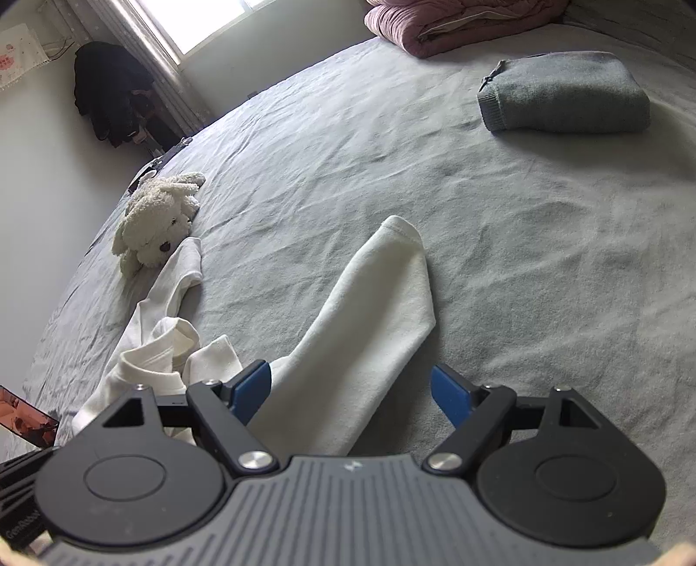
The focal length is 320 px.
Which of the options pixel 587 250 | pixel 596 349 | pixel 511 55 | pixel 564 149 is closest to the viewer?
pixel 596 349

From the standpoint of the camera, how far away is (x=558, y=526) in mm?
33

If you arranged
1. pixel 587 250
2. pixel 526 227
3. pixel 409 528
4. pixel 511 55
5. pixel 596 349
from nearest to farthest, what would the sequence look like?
pixel 409 528 → pixel 596 349 → pixel 587 250 → pixel 526 227 → pixel 511 55

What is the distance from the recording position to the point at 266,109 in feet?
2.87

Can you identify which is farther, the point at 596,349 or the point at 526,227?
the point at 526,227

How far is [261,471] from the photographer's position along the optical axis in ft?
0.17

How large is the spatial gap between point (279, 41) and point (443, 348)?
98.24 inches

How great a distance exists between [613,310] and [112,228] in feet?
4.96

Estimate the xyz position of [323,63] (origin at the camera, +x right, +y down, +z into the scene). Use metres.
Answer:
(-0.105, -0.890, 1.053)

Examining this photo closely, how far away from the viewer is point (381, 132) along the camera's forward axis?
42.1cm

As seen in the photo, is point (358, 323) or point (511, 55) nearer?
point (358, 323)

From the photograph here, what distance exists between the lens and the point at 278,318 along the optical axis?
11.05 inches

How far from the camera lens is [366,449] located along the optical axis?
167 millimetres

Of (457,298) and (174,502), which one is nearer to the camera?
(174,502)

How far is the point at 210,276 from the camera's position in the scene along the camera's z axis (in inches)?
15.20

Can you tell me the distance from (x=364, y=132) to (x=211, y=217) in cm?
29.1

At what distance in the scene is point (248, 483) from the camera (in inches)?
1.92

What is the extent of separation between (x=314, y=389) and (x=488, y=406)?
11.2cm

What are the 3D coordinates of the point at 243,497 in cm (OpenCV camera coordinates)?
(-1.8, 3.6, 4.5)

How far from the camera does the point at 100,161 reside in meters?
1.76

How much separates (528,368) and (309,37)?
2473 millimetres

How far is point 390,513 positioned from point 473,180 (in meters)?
0.29

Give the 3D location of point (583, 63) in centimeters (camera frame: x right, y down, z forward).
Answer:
(27.6, -26.7, 23.4)
